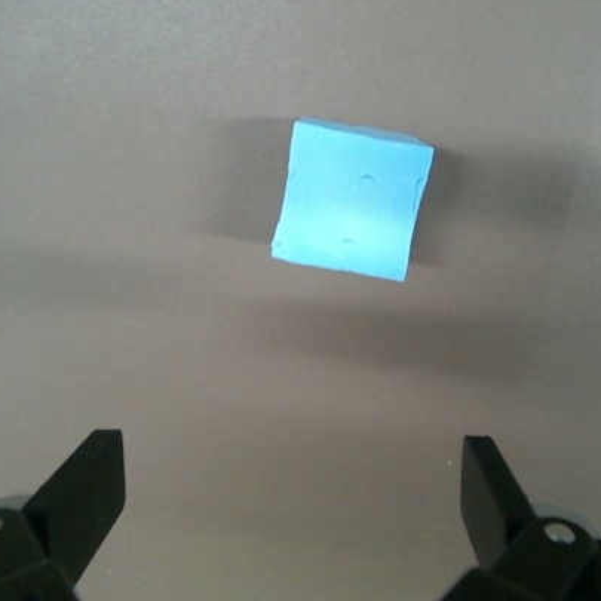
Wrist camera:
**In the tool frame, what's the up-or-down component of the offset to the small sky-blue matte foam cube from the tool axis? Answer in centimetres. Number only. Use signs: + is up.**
8

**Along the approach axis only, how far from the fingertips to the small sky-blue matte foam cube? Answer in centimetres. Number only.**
9

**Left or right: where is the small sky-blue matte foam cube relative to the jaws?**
right

